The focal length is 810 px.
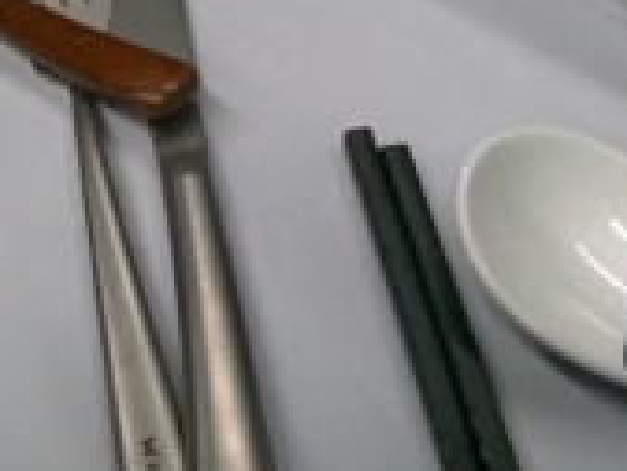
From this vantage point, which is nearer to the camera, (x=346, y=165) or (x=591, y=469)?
(x=591, y=469)

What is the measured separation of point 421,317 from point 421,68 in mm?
67

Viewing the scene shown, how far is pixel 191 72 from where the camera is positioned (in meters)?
0.168

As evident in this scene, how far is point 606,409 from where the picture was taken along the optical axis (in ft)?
0.459

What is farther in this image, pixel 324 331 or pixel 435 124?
pixel 435 124

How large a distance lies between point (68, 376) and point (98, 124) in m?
0.060

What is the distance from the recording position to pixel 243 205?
16.5 cm

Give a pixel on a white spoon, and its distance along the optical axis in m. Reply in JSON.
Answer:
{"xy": [558, 231], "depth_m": 0.147}

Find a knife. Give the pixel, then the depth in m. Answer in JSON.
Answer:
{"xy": [198, 280], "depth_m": 0.150}

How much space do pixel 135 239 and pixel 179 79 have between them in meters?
0.035

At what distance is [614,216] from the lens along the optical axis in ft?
0.487

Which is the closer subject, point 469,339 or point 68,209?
point 469,339

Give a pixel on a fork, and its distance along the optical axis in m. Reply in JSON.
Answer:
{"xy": [105, 261], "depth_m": 0.154}

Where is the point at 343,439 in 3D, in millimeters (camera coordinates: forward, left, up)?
(137, -4, -33)

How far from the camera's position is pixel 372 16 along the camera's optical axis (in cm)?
19.9

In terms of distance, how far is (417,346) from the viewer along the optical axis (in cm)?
14.4

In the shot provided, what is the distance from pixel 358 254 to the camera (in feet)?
0.520

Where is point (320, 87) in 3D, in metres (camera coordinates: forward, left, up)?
(0.185, -0.001, 0.034)

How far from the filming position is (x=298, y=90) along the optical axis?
18.4 centimetres

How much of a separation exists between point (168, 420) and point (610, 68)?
0.124 metres
